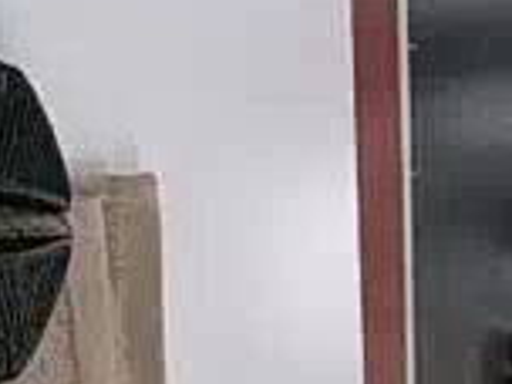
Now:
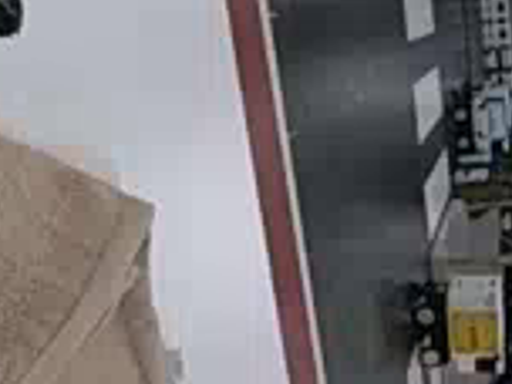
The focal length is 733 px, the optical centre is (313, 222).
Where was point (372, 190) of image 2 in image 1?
[490, 230]
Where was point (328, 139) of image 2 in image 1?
[452, 175]
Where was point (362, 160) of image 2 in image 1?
[485, 201]
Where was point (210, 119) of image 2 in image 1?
[308, 298]
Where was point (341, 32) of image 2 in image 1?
[481, 66]
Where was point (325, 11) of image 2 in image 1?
[466, 44]
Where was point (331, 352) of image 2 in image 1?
out of view
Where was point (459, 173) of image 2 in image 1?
out of view
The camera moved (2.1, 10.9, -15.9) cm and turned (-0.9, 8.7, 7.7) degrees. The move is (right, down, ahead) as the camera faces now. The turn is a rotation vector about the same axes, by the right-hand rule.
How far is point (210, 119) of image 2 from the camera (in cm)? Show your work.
Same point in image 1: (308, 298)
Lens distortion: small
Corrected for the turn = (308, 298) rotated by (0.9, -8.7, -7.7) degrees = (206, 295)
Parallax in y = 295 - 119 = 176 px
Pixels from centre = 295 - 222 = 73 px
Depth = (focal length * move down - pixels from centre * move ahead) / parallax = (733 * 10.9 - 73 * (-15.9)) / 176 = (7989.7 - (-1160.7)) / 176 = 9150.4 / 176 = 52.0 cm
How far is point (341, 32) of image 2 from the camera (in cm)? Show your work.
Same point in image 1: (481, 66)
Lens distortion: small
Corrected for the turn = (481, 66) rotated by (0.9, -8.7, -7.7) degrees = (345, 44)
Parallax in y = 44 - 32 = 12 px
Pixels from centre = 44 - 222 = -178 px
Depth = (focal length * move down - pixels from centre * move ahead) / parallax = (733 * 10.9 - (-178) * (-15.9)) / 12 = (7989.7 - 2830.2) / 12 = 5159.5 / 12 = 430.0 cm
